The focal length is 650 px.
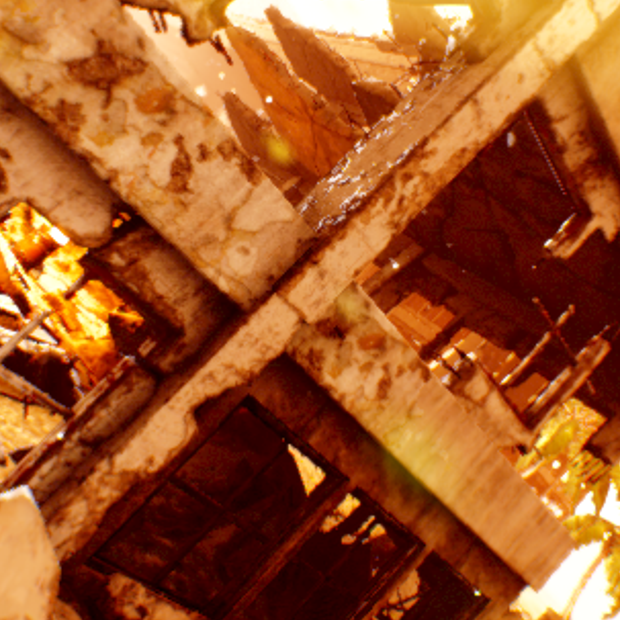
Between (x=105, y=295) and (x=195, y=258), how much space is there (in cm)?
1180

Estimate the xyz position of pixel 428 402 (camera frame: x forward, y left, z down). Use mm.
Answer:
(5401, -950, 694)

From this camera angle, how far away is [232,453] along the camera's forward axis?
340 inches

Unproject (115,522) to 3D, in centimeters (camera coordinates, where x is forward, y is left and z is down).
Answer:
(460, 129, 137)

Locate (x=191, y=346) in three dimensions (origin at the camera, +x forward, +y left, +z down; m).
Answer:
(4.26, 0.76, 0.20)

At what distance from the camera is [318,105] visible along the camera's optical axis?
12261 mm

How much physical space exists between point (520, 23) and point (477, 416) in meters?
3.30

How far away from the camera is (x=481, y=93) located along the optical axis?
14.0 ft

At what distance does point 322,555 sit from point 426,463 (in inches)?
141

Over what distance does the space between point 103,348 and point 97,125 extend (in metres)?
7.08

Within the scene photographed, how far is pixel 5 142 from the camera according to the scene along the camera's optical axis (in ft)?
10.6

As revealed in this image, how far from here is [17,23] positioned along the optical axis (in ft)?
9.58

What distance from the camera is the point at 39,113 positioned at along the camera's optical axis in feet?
10.3

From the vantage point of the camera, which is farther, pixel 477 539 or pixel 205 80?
pixel 205 80

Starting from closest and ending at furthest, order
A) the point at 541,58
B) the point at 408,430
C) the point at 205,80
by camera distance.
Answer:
the point at 541,58
the point at 408,430
the point at 205,80

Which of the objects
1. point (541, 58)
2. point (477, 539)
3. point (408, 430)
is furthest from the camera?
point (477, 539)

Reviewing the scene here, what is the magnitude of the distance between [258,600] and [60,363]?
3.60 meters

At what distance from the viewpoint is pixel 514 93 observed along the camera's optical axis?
14.4ft

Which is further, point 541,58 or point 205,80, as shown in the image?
point 205,80

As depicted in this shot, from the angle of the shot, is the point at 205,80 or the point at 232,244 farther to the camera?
the point at 205,80

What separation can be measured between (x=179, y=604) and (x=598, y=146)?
4.75 metres

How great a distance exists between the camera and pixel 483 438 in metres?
5.94

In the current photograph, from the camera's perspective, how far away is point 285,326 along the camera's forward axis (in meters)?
4.32
